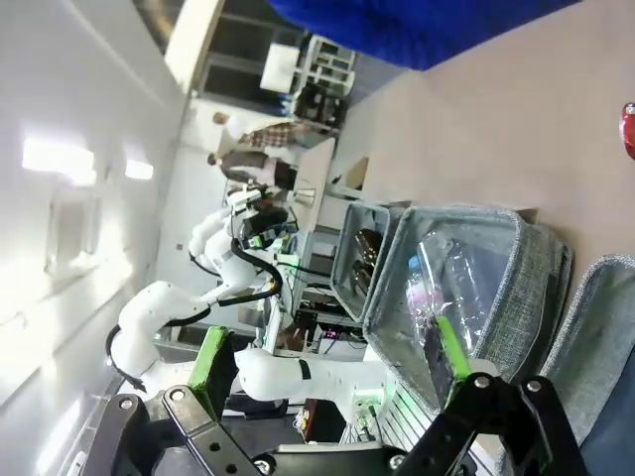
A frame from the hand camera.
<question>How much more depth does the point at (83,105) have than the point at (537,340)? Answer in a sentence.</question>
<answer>In this image, the point at (83,105) is behind the point at (537,340) by roughly 1.95 meters.</answer>
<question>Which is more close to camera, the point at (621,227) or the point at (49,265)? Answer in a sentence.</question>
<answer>Between the point at (49,265) and the point at (621,227), the nearer to the camera turns out to be the point at (621,227).</answer>
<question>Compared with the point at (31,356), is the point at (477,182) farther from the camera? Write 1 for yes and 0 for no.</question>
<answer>0</answer>
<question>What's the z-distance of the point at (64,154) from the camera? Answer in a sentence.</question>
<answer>From the look of it, the point at (64,154) is 2.16 meters from the camera.</answer>
